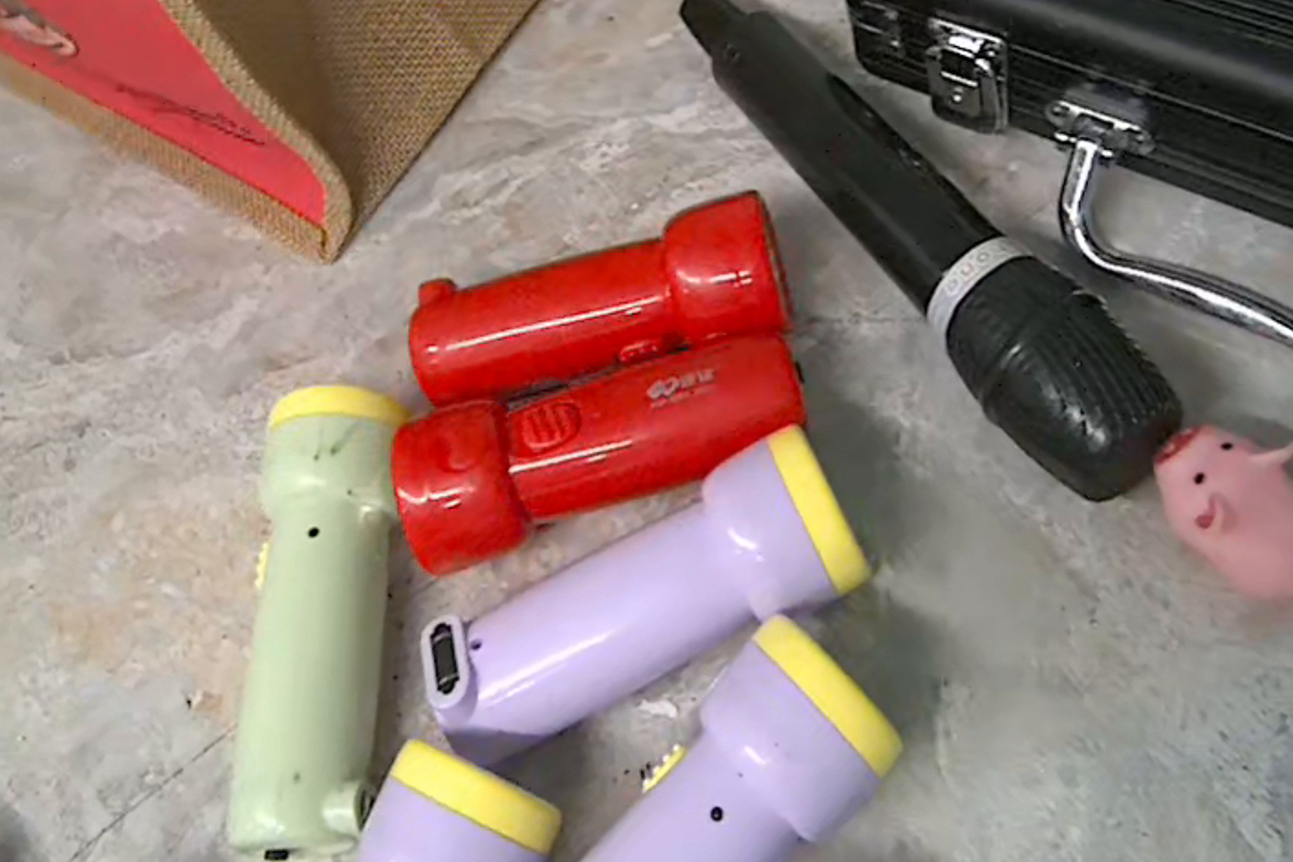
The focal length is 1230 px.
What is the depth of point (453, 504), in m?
0.36
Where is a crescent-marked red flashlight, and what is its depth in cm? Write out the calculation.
Pixel: (557, 454)
Endpoints: (398, 509), (791, 361)
Size in the image = √((791 − 398)² + (509 − 361)²) = 420 px
Physical size ≈ 12.2 cm
Depth = focal length × physical size / size in the image = 1230 × 12.2 / 420 = 35.7 cm
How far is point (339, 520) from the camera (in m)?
0.37
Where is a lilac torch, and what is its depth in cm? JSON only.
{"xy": [788, 758], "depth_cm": 30.2}
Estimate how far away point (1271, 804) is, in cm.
30.9
